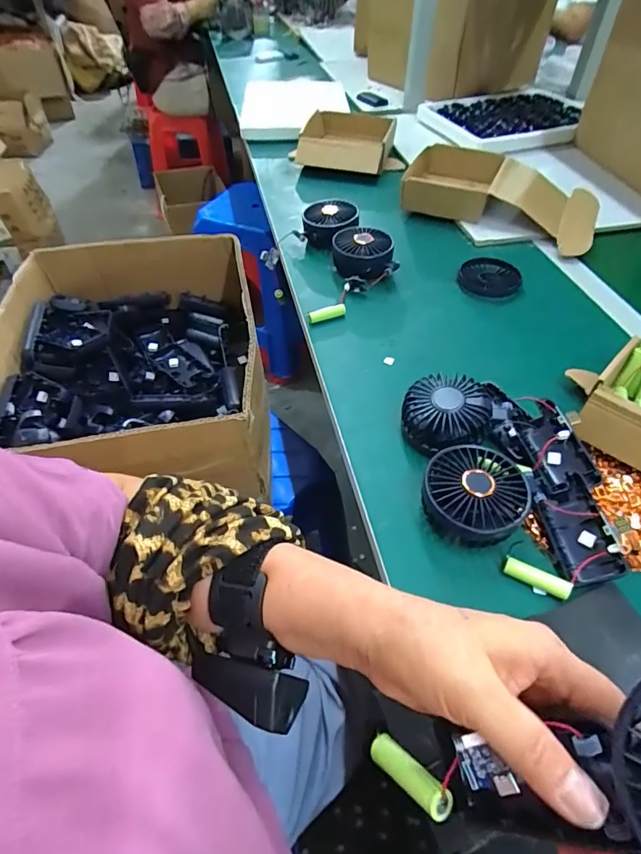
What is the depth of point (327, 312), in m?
0.592
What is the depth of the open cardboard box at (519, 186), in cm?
77.5
